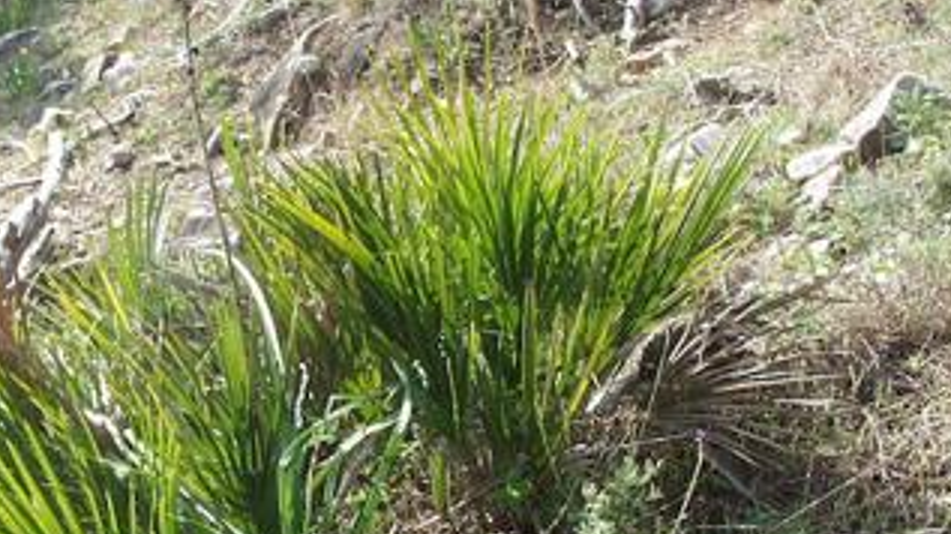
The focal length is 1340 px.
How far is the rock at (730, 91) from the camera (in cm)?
399.6
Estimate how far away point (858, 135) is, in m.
3.266
